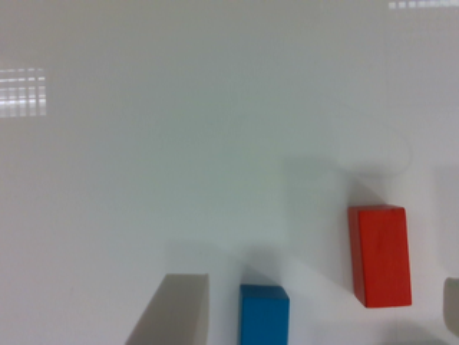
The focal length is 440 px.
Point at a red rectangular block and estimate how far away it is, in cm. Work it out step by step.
Position in the image: (376, 226)
Opposite edges: (351, 258), (407, 254)
Span in pixels = √((407 - 351)² + (258 - 254)²) = 56 px
Actual span ≈ 3.5 cm
Distance = focal length · actual span / span in pixels = 440 · 3.5 / 56 = 27.5 cm
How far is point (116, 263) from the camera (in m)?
0.296
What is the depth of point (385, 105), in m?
0.292
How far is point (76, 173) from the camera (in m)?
0.294
